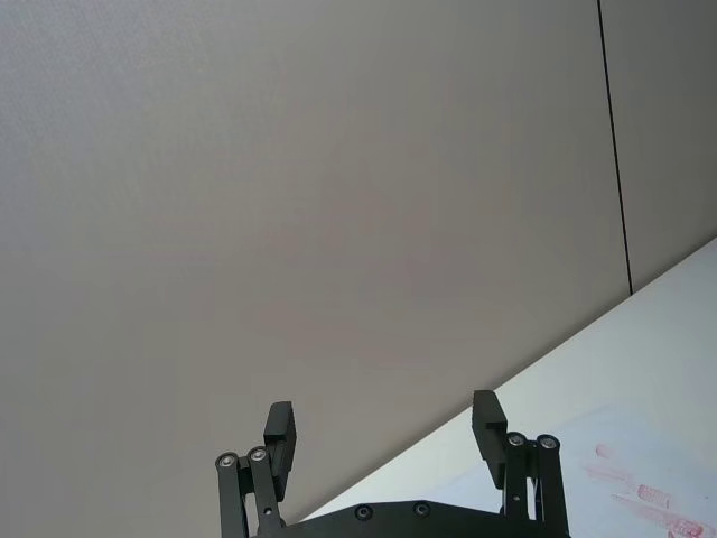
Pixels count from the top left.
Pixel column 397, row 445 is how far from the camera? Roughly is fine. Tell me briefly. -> Somewhere near 40 cm.
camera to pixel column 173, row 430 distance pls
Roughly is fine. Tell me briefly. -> 30 cm, roughly.
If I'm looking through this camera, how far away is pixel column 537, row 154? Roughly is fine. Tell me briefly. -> Roughly 44 cm from the viewpoint.
